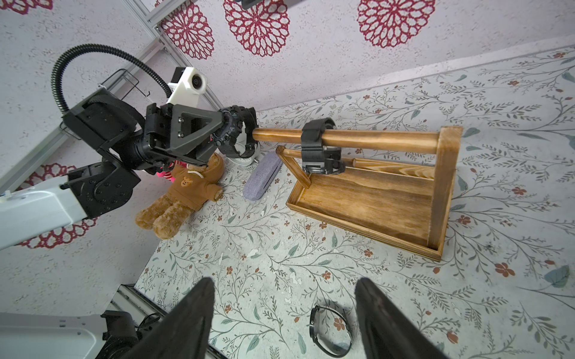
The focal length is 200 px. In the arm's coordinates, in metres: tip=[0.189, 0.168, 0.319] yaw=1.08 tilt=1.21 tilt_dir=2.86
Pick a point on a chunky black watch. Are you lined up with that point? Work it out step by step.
Chunky black watch: at (240, 130)
Where the gripper would land, going straight down: (382, 335)
Offset right in the image ≈ -0.095 m
Offset up in the image ≈ 0.208 m
Image right, in the arm's axes = (cos(yaw), sin(yaw)) = (cos(1.08), sin(1.08)) = (0.471, 0.882)
Image up, in the arm's axes = (-sin(yaw), cos(yaw)) = (-0.882, 0.471)
Move = offset right * image right + offset up * image up = -0.095 * (0.471, 0.882) + 0.208 * (-0.882, 0.471) = (-0.228, 0.014) m
Target = tip + move = (0.189, 0.168) + (-0.228, 0.014) = (-0.039, 0.182) m
Length of the move = sqrt((-0.228)^2 + 0.014^2) = 0.228 m
Lined up (within 0.02 m)? 0.228 >= 0.02, so no
